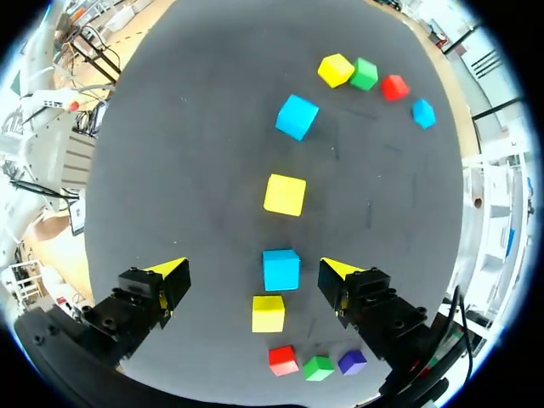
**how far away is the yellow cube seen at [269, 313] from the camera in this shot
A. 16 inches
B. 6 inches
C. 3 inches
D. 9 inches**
B

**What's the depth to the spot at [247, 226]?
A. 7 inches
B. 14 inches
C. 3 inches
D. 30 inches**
A

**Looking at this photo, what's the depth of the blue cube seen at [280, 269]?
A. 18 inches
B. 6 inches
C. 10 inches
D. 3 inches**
B

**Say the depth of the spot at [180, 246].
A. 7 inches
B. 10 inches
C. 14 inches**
A

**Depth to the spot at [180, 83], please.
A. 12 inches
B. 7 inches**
B

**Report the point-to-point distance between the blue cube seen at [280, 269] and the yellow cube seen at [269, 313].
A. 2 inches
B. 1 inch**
A

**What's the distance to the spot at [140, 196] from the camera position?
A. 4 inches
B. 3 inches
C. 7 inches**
C

